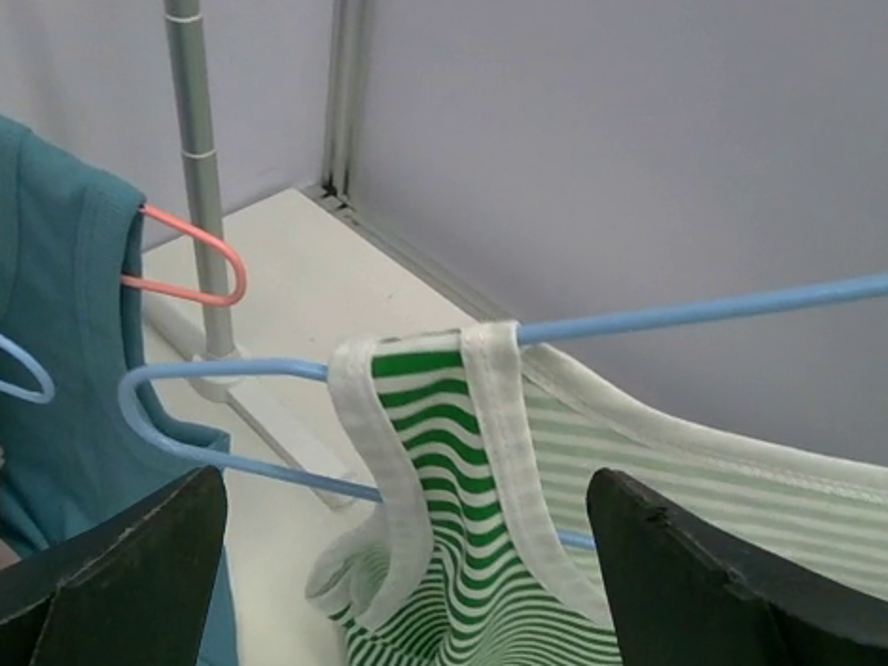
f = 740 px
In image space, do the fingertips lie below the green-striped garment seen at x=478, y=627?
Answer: no
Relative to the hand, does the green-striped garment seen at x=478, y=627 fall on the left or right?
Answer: right
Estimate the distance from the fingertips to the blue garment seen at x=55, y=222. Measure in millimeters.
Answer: 223mm
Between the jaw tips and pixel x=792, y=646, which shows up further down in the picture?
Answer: pixel x=792, y=646
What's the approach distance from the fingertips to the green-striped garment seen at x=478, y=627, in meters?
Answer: 0.020m
